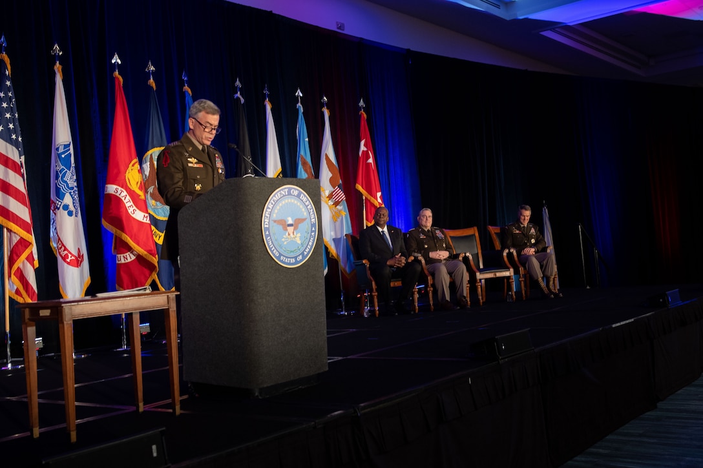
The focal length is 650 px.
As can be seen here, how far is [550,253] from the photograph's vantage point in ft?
22.2

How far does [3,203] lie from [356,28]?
16.2 feet

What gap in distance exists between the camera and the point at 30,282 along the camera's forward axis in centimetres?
436

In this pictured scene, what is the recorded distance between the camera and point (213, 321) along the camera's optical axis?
2.20 m

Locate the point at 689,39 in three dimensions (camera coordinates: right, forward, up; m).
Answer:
(5.07, 9.72, 2.92)

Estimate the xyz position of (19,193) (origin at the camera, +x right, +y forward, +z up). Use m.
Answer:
(-2.20, 4.30, 0.27)

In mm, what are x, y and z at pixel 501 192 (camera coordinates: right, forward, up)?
(2193, 9469, 613)

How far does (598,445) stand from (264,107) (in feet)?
15.5

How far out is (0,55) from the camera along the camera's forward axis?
454 cm

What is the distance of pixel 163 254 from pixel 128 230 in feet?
7.54

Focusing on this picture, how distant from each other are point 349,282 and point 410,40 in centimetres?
363

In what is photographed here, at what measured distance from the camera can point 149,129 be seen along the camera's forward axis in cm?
540

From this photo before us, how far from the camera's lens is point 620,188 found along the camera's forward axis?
10711mm

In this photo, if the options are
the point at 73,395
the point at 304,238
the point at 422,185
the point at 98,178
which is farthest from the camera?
the point at 422,185

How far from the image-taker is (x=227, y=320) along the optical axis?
214 centimetres

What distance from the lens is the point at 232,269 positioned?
6.93 feet

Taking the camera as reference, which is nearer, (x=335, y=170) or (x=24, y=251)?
(x=24, y=251)

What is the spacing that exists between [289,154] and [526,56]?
5.58 metres

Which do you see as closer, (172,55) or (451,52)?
(172,55)

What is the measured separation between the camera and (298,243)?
7.36 feet

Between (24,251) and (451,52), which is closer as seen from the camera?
(24,251)

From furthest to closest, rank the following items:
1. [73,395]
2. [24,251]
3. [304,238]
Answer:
[24,251], [304,238], [73,395]

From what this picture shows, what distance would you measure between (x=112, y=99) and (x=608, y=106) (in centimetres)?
830
